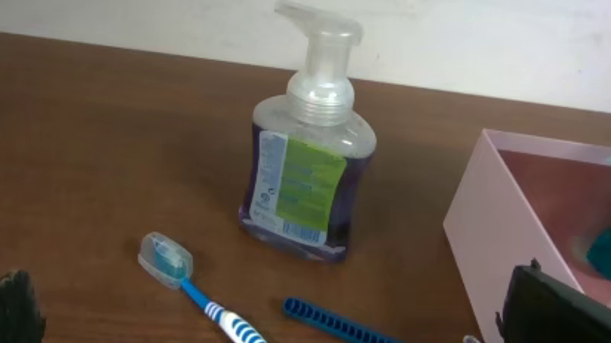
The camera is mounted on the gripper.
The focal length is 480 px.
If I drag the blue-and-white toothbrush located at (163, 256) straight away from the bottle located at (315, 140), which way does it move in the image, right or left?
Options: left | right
left
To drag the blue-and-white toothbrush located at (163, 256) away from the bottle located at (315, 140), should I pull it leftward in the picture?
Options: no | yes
yes
